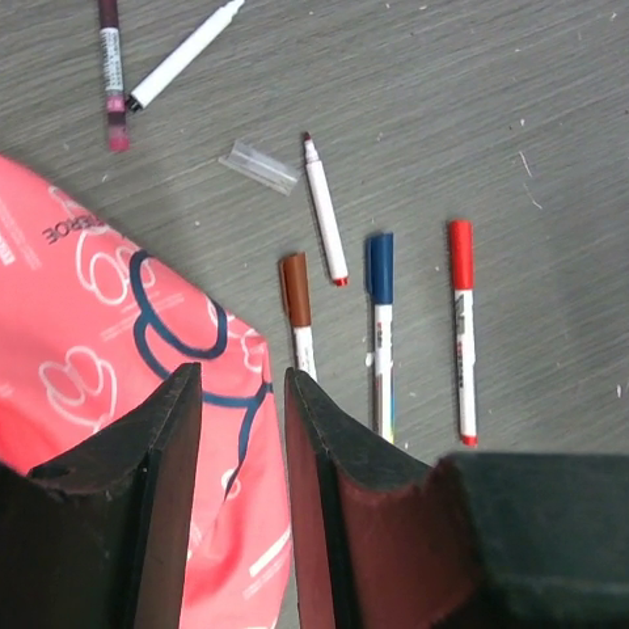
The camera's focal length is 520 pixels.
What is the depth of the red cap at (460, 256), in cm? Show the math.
Physical size ≈ 4.1 cm
Edge pixels: (459, 220), (462, 290)
Size in pixels = √((462 - 459)² + (290 - 220)²) = 70 px
Depth = focal length · physical size / size in pixels = 520 · 4.1 / 70 = 30.5 cm
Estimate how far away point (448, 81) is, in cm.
30.0
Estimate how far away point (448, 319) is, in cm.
31.9
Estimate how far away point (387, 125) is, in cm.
29.6
